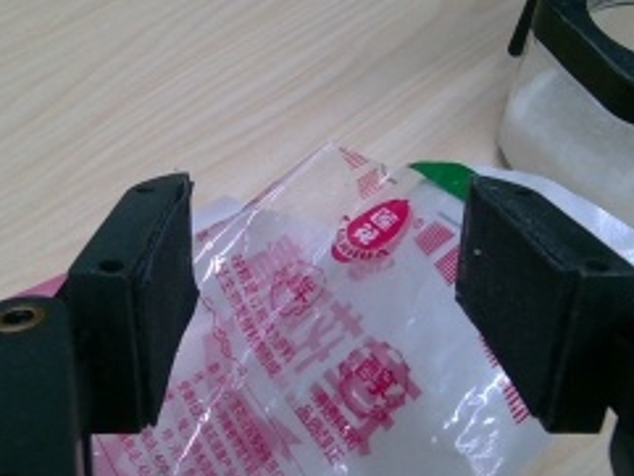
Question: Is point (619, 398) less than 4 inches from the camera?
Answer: yes

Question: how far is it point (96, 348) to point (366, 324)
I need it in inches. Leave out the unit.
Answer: 4.0

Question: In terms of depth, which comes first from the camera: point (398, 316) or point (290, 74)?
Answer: point (398, 316)

